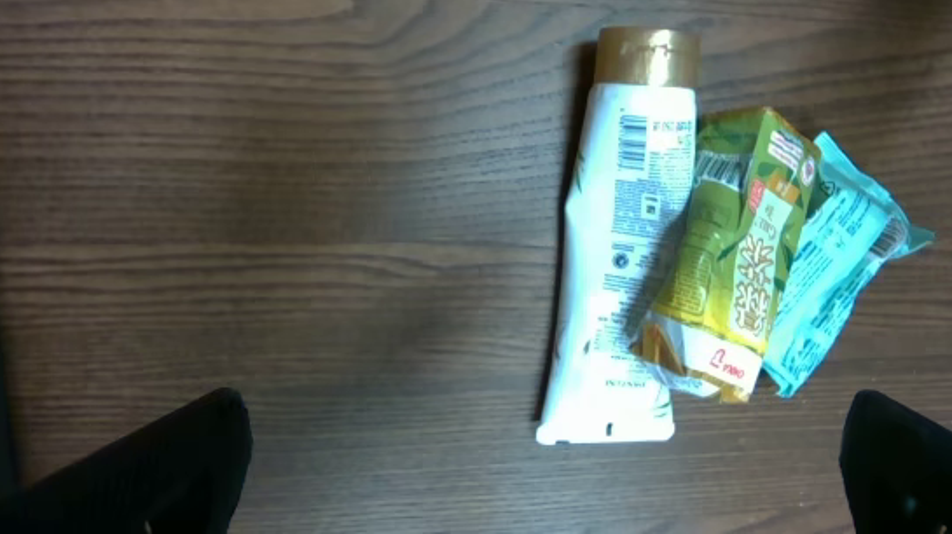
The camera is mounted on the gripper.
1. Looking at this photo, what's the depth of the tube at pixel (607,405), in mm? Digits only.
286
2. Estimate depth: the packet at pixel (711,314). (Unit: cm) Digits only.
24.3
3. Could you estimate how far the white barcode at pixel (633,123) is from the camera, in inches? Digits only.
10.1
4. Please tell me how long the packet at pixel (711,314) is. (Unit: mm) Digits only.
133
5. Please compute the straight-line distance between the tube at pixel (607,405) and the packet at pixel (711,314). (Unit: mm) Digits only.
79
